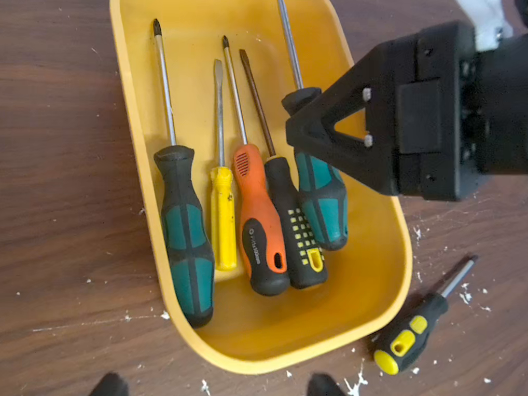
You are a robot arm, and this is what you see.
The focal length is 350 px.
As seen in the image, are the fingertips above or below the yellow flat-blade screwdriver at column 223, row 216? Below.
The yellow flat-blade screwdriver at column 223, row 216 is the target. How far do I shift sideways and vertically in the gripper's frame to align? 0.3 inches to the right, 1.7 inches down.
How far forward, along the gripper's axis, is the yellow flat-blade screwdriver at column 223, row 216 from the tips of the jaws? Roughly 5.6 inches.
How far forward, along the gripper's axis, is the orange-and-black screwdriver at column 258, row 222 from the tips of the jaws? Roughly 5.4 inches.
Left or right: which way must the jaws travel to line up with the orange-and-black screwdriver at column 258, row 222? Right.
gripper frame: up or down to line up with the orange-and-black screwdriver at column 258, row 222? Down.
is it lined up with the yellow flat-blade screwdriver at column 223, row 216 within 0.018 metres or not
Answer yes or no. No.
